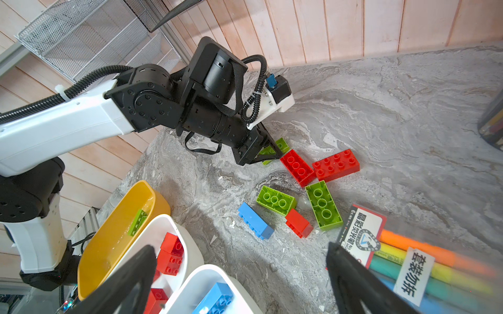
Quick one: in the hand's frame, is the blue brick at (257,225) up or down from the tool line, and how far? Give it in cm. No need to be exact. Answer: Down 14 centimeters.
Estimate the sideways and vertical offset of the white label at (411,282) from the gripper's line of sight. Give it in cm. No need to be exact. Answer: Right 18 centimeters and down 11 centimeters.
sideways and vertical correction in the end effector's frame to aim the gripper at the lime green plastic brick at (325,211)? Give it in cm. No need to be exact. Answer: Right 13 centimeters and down 10 centimeters.
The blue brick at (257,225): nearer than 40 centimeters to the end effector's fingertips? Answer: Yes.
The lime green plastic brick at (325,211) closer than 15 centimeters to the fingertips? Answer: No.
